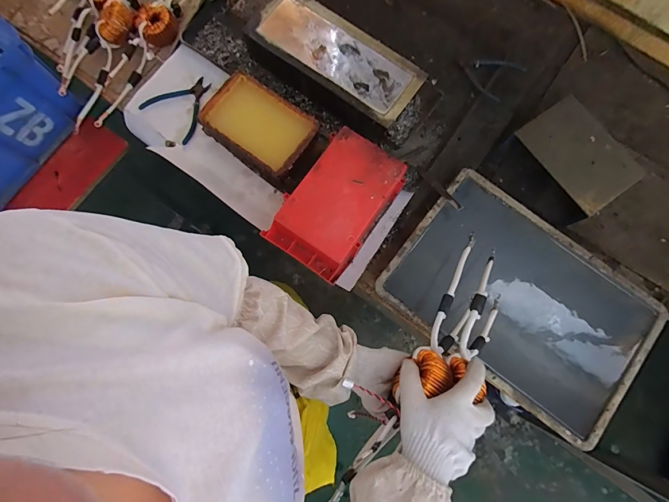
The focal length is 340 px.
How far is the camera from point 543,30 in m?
0.765

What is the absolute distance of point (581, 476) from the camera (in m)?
1.288

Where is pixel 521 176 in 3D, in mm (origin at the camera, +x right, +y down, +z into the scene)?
(383, -152, 692)

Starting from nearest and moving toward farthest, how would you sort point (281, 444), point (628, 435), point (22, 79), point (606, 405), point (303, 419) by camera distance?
point (281, 444), point (303, 419), point (606, 405), point (22, 79), point (628, 435)

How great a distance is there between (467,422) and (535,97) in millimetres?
705

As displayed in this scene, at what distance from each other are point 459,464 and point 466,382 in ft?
0.294

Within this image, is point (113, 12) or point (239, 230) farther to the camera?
point (239, 230)

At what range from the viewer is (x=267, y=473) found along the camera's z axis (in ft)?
0.852

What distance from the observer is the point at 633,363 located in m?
0.572

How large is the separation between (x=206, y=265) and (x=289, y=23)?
22.27 inches

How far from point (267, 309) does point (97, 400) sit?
10.04 inches

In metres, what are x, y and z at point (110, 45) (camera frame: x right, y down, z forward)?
(-0.482, -0.442, 0.729)

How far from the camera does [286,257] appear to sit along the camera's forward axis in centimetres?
146.5

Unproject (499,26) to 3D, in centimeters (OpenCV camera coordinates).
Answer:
(36.9, -50.3, 75.8)

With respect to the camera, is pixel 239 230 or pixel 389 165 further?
pixel 239 230

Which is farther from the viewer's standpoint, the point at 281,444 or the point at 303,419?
the point at 303,419

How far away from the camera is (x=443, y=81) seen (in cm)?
72.5

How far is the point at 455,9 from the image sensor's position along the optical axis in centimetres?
76.7

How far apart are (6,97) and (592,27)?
1222 millimetres

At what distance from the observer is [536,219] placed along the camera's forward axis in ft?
1.995

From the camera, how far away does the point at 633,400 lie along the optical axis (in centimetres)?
128.2

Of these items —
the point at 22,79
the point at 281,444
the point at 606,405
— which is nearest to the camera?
the point at 281,444

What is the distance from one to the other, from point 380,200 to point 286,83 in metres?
0.351
